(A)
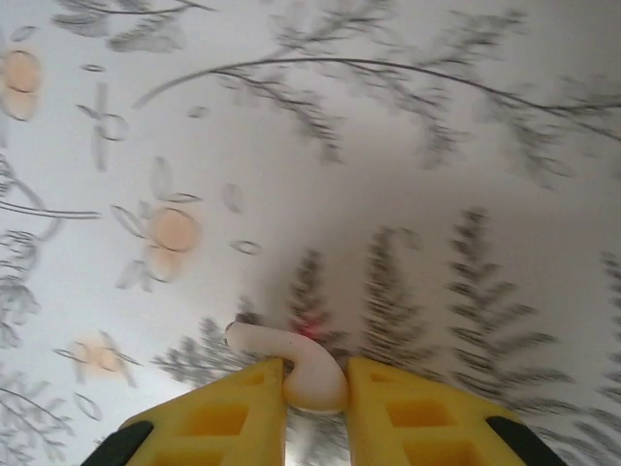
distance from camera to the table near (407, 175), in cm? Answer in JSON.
{"answer_cm": 8.4}
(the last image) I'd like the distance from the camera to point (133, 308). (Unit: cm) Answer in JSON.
{"answer_cm": 10.1}
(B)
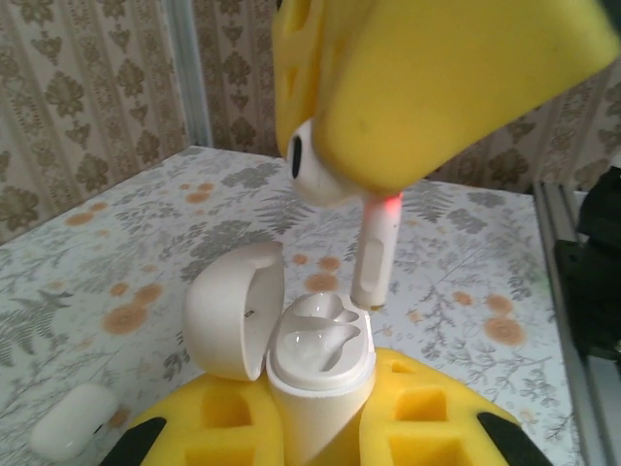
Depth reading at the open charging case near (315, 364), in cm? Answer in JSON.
{"answer_cm": 6.9}
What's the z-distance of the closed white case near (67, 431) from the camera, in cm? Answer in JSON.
{"answer_cm": 28.4}
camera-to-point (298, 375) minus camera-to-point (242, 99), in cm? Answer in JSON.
{"answer_cm": -77.1}
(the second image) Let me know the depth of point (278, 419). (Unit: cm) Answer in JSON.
{"answer_cm": 6.1}
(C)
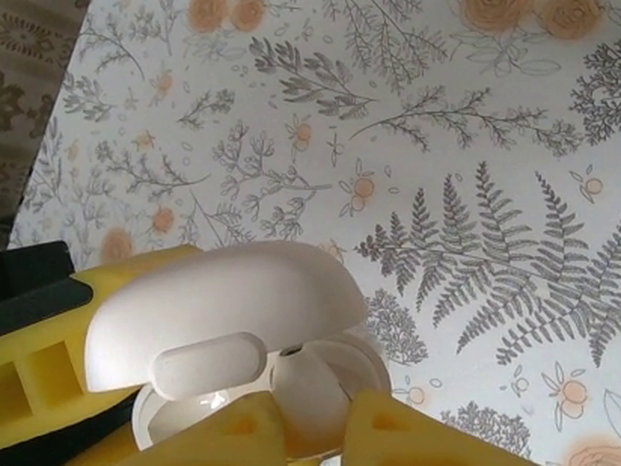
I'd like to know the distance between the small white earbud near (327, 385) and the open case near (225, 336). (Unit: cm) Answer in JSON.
{"answer_cm": 1.8}
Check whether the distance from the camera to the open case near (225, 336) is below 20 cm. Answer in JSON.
{"answer": true}
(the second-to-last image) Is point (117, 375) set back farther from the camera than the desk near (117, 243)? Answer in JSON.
{"answer": false}
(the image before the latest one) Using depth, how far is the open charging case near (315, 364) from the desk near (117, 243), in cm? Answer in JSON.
{"answer_cm": 53.5}
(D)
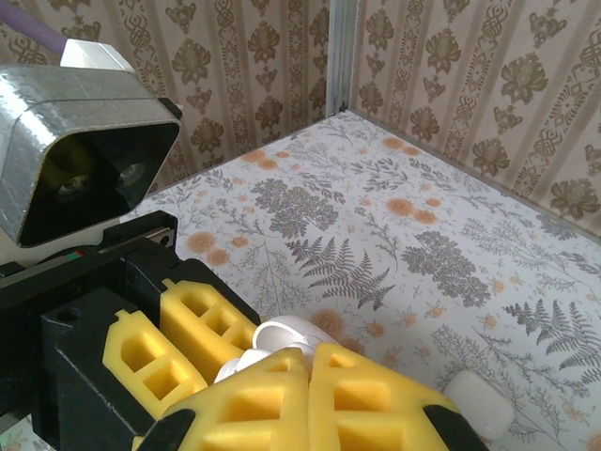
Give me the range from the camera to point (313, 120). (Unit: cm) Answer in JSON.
{"answer_cm": 85.3}
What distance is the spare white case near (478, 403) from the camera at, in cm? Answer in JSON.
{"answer_cm": 34.7}
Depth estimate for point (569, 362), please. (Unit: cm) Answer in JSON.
{"answer_cm": 39.4}
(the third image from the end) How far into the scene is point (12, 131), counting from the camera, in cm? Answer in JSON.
{"answer_cm": 54.9}
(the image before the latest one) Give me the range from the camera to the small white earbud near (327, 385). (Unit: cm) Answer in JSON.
{"answer_cm": 8.8}
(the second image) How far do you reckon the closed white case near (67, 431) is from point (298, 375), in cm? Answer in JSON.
{"answer_cm": 31.3}
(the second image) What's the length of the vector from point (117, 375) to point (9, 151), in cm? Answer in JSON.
{"answer_cm": 41.9}
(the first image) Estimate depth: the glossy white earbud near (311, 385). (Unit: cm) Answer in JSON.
{"answer_cm": 8.7}
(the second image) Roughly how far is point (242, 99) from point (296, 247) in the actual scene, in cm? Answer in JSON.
{"answer_cm": 46.7}
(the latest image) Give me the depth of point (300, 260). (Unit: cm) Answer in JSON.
{"answer_cm": 49.8}
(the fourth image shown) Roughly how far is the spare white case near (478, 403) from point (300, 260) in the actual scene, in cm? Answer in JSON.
{"answer_cm": 25.9}
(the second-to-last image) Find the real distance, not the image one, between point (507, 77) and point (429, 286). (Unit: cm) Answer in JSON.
{"answer_cm": 12.1}
